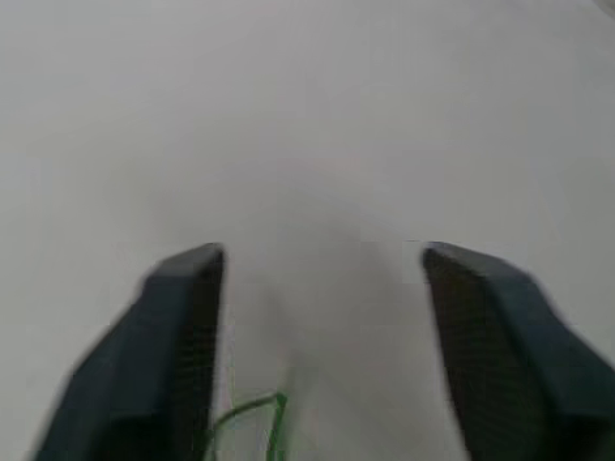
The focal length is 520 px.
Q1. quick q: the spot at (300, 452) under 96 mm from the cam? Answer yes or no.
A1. no

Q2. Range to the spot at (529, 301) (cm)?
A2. 7.2 cm

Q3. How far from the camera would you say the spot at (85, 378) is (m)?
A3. 0.066 m

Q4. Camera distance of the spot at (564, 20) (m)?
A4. 0.256 m

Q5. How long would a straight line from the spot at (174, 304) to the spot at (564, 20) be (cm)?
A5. 26.2 cm

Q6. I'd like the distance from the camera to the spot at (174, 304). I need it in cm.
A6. 7.0 cm

